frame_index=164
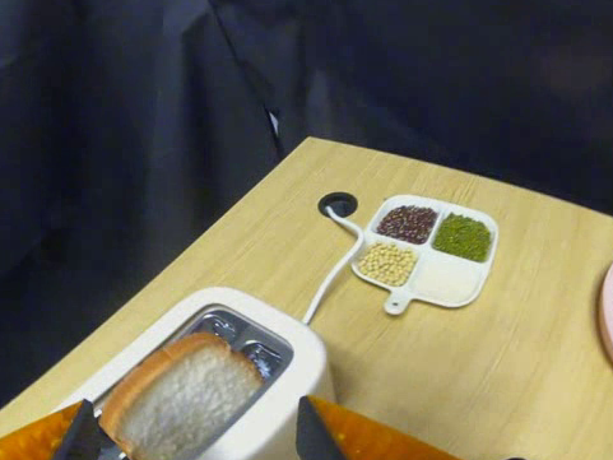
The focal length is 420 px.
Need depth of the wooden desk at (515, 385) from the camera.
Roughly 350 millimeters.
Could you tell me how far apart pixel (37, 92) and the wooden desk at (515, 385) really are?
880 millimeters
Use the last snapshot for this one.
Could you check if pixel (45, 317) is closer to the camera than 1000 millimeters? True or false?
True
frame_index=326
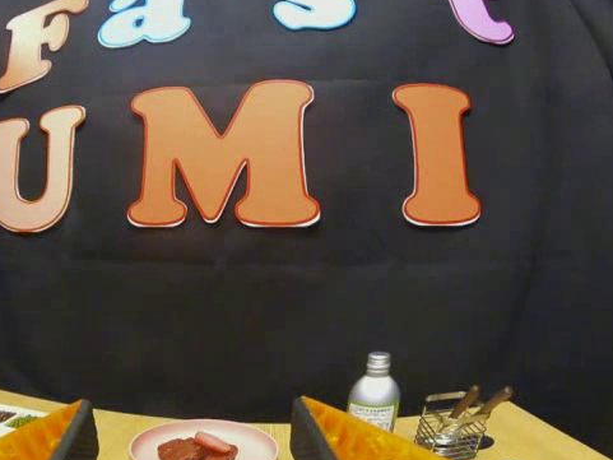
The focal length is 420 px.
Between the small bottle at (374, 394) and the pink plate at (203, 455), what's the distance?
Roughly 235 millimeters.
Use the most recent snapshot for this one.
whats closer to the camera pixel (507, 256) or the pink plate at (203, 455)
It looks like the pink plate at (203, 455) is nearer.
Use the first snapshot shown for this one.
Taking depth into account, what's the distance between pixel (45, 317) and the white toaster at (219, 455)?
About 731 millimeters apart.
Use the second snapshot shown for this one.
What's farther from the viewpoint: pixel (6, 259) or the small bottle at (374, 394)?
pixel (6, 259)
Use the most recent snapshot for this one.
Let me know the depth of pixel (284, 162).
It's roughly 787 millimeters from the lens.
